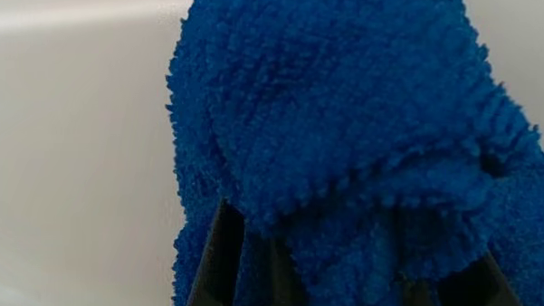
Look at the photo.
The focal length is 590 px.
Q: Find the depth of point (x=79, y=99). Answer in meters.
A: 0.151 meters
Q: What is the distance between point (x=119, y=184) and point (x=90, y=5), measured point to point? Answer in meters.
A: 0.050 meters
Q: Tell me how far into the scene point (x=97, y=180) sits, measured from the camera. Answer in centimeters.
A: 16.6 centimeters
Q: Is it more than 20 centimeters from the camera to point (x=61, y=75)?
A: no
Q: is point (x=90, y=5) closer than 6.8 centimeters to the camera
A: no
